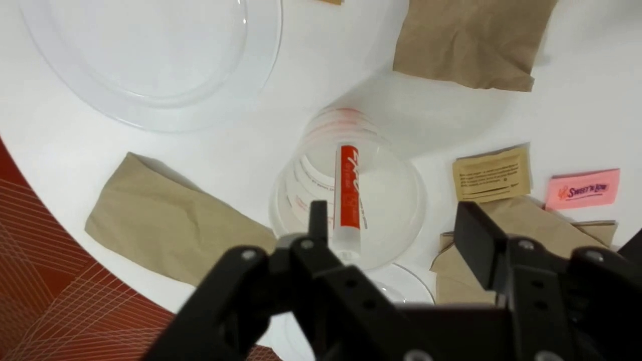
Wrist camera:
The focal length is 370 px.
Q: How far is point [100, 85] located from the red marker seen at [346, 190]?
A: Roughly 0.208 m
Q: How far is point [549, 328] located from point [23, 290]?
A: Roughly 0.907 m
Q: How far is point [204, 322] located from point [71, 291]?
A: Roughly 0.793 m
